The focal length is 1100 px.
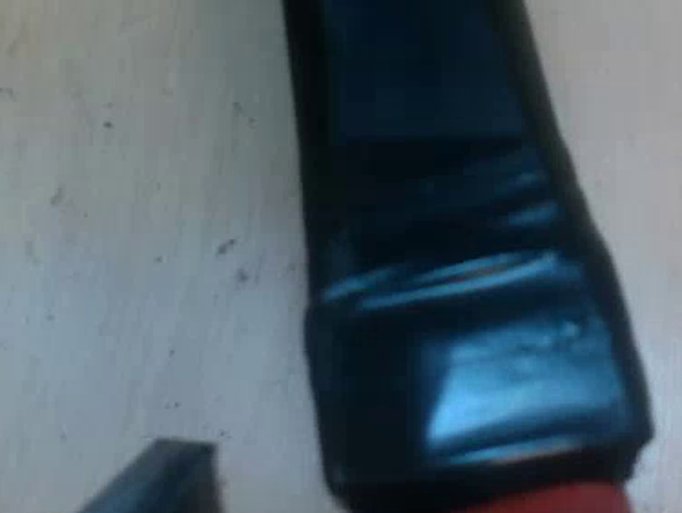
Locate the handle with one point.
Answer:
(423, 159)

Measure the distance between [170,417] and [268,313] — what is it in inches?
1.13

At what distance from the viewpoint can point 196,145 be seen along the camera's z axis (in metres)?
0.24

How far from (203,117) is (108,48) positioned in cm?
2.7

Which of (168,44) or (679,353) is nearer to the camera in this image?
(679,353)

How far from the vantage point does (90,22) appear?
9.88 inches

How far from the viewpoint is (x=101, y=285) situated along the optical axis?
9.29 inches

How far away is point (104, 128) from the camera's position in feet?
0.80

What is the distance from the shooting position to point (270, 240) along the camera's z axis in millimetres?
235

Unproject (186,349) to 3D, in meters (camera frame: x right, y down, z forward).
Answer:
(-0.032, 0.019, 0.231)

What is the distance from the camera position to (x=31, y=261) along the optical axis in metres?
0.24

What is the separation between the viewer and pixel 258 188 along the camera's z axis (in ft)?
0.78

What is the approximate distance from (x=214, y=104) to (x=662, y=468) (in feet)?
0.40

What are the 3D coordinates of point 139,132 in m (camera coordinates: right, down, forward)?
(-0.043, -0.027, 0.243)

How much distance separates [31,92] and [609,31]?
0.416 feet

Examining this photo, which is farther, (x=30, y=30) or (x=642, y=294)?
(x=30, y=30)

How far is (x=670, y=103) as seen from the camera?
233mm
